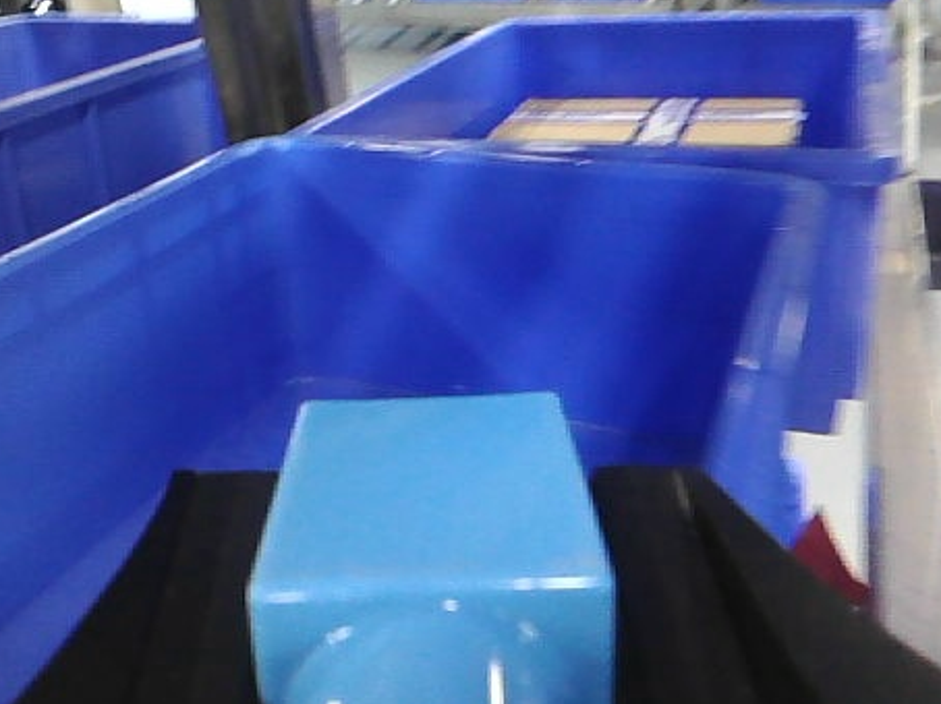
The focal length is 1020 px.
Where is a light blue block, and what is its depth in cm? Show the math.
Location: (430, 582)
Opposite edges: (249, 595), (614, 595)
Size in the image = 614 - 249 = 365 px
Physical size ≈ 3.0 cm
Distance from the camera = focal length × physical size / size in the image = 1020 × 3.0 / 365 = 8.4 cm
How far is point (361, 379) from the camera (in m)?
0.635
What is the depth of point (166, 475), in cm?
54.4
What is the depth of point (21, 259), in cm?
43.9
